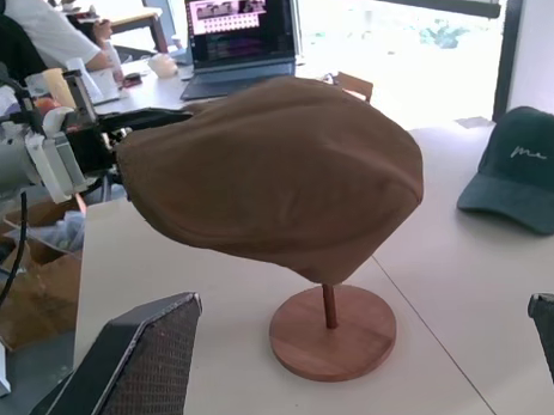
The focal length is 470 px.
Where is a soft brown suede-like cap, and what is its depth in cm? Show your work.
Position in the image: (274, 184)
Edge pixels: (142, 130), (414, 210)
Size in pixels = √((414 − 142)² + (210 − 130)²) = 284 px
Actual size ≈ 22.2 cm
Depth = focal length × actual size / size in pixels = 470 × 22.2 / 284 = 36.7 cm
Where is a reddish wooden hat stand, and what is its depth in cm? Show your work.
Position in the image: (330, 333)
Edge pixels: (269, 333), (395, 333)
Size in pixels = 395 − 269 = 126 px
Actual size ≈ 13.6 cm
Depth = focal length × actual size / size in pixels = 470 × 13.6 / 126 = 50.7 cm
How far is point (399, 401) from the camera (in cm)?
44.7
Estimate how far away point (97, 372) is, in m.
0.067
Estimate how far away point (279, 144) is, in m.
0.346
